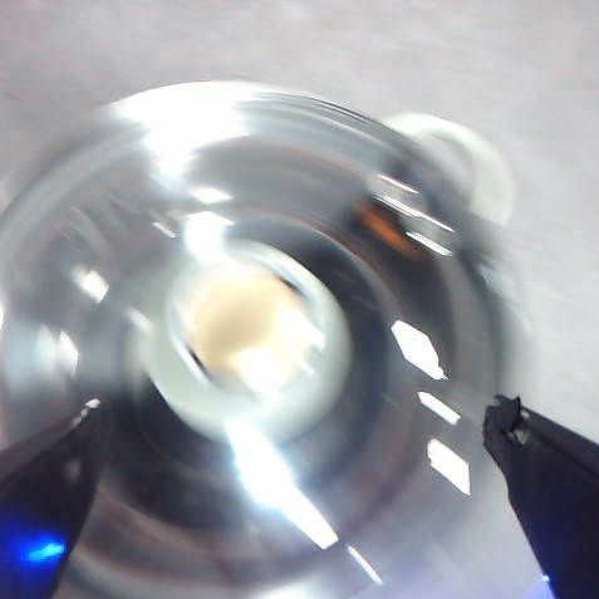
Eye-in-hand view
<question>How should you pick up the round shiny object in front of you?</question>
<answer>Grip its central knob and lift gently.</answer>
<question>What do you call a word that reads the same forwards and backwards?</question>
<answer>A palindrome</answer>
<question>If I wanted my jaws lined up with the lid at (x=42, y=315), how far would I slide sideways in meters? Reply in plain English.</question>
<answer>For the lid at (x=42, y=315): 0.118 m to the left.</answer>
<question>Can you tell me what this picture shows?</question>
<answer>It shows a blurry close-up from above of a round, shiny lid with a pale knob in the middle, between two dark gripper fingers.</answer>
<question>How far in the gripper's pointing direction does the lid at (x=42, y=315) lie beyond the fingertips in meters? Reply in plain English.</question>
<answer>0.127 m.</answer>
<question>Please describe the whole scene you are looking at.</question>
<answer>I'm looking down at a round, glossy lid with a light-coloured central knob and many bright reflections, and a pale loop-shaped handle sticks out beside it. It rests over a light grey surface, and the picture is blurred. My two dark gripper fingers reach in from the lower corners, with a blue glow on the left one.</answer>
